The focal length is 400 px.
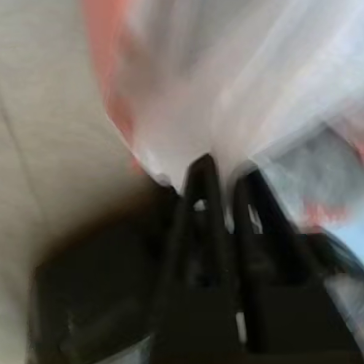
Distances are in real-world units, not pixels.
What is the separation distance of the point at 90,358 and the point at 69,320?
0.185 ft

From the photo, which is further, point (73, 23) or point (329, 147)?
point (73, 23)

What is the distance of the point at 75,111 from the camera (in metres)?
0.466

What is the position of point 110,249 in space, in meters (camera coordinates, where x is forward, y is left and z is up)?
(0.537, 0.097, -0.091)

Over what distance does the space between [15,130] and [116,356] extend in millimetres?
274

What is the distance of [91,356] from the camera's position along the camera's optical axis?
402mm

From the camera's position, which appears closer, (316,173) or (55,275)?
(316,173)

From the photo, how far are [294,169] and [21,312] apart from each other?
65.2 cm

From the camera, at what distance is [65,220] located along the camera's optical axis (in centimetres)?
58.9

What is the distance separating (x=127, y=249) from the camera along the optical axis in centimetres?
51.9

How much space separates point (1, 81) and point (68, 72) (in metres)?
0.068

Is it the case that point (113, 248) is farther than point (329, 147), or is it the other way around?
point (113, 248)

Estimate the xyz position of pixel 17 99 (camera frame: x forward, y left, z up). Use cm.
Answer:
(43.2, 17.9, 8.9)

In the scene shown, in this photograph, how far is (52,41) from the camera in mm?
401

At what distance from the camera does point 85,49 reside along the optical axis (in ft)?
1.366

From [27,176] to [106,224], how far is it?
0.154 meters

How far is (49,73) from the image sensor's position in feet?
1.387

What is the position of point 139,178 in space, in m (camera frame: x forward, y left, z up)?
(0.576, 0.062, 0.005)

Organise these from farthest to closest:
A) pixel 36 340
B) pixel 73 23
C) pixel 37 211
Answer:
1. pixel 37 211
2. pixel 36 340
3. pixel 73 23

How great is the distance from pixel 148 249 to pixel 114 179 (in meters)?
0.118

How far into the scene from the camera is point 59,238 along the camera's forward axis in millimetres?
613

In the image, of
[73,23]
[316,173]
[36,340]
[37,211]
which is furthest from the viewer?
[37,211]

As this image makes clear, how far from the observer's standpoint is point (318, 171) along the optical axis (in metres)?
0.236
